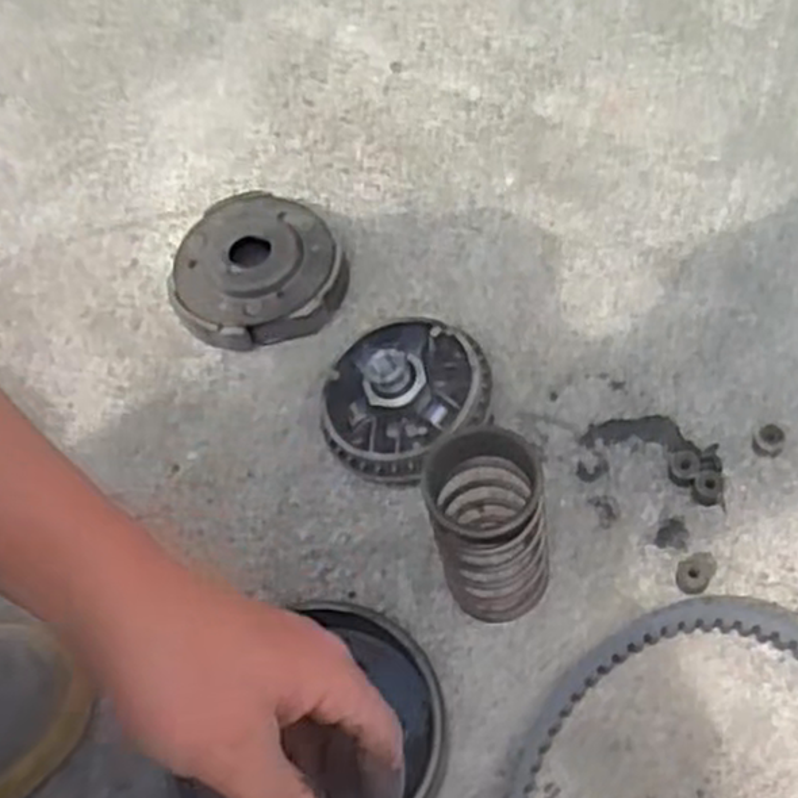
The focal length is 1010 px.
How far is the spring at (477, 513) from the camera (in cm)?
53.1
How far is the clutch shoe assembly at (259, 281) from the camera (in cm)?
67.9
